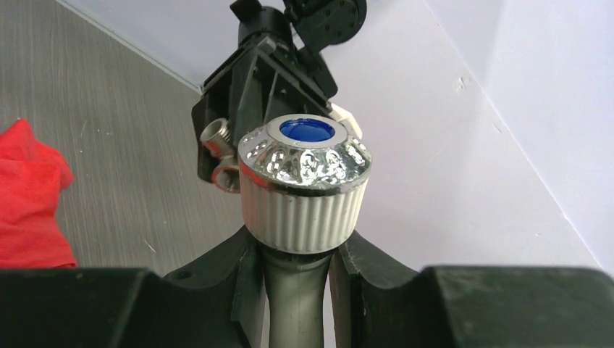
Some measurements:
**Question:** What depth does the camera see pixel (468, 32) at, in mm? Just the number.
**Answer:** 684

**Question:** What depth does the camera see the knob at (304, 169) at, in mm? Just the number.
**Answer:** 80

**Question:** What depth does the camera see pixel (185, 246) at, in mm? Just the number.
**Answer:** 517

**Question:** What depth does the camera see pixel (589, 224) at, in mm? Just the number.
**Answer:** 552

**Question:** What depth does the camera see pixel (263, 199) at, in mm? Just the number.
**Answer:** 85

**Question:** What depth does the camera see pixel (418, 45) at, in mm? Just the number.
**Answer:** 721

